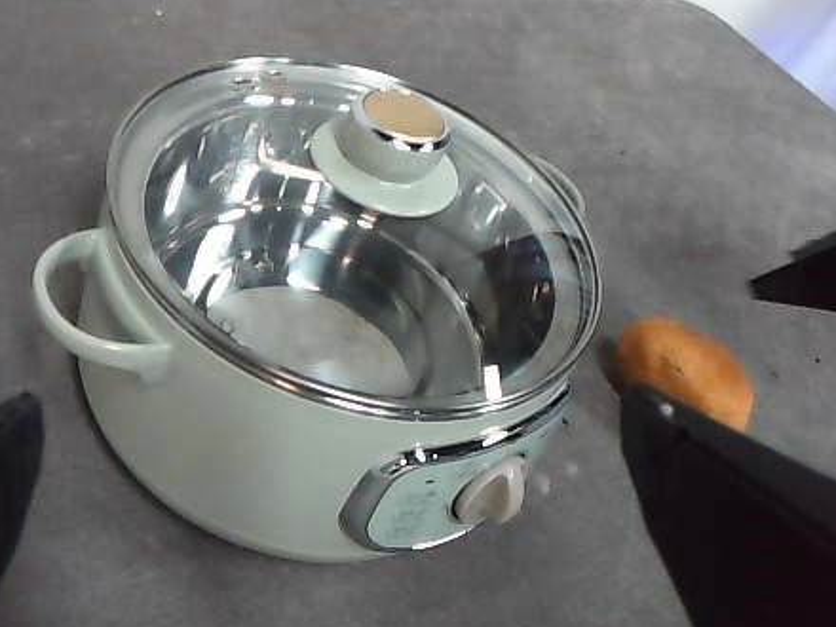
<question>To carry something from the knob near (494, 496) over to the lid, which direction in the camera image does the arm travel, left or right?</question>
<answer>Left.</answer>
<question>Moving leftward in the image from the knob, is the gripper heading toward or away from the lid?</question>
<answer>Toward.</answer>
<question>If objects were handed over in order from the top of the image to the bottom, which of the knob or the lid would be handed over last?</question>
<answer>The knob.</answer>
